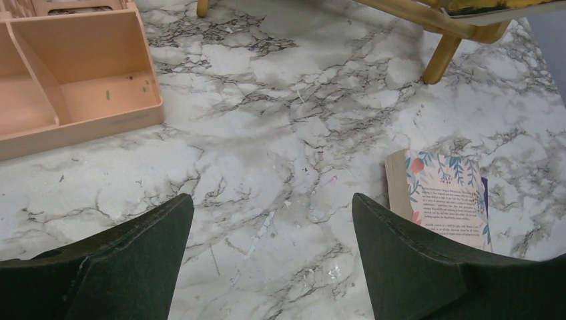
> Give me the range from the camera to the surface at (167, 127).
30.1 centimetres
> Where along the depth axis is the surface at (32, 60), counting from the camera?
21.7 centimetres
> how far is the surface at (32, 60) from the surface at (448, 247) in real life
29.2 centimetres
